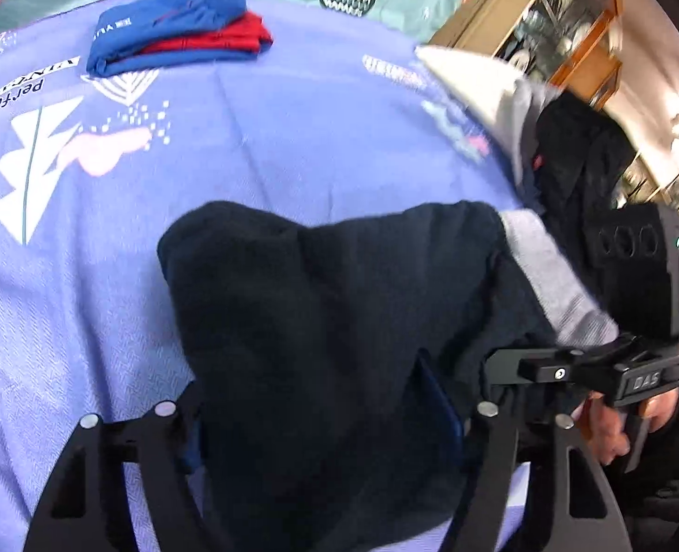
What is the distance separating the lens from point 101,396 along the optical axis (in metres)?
0.10

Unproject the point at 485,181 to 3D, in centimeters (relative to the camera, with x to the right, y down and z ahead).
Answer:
(23.7, -15.2, 40.2)

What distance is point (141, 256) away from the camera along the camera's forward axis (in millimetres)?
138

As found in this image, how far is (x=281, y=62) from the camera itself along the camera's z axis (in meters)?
0.28

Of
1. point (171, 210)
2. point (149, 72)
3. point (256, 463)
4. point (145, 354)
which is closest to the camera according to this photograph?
point (256, 463)

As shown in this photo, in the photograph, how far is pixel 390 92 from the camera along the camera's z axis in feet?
1.26

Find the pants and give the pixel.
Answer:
(327, 317)

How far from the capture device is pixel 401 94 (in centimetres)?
40.4

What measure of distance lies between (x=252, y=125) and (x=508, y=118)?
53.7cm

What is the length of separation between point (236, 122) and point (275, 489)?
25.8 cm

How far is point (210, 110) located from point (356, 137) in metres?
0.15

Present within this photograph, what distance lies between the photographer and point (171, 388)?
116 mm

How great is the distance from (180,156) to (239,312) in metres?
0.15

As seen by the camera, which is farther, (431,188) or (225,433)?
(431,188)

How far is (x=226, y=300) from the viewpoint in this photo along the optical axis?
9.8cm

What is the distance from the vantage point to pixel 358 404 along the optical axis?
99 millimetres

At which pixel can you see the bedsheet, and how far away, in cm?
(280, 135), 23.0 cm

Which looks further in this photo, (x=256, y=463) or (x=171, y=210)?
(x=171, y=210)

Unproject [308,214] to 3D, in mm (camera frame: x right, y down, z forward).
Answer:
(-22, -45, 205)
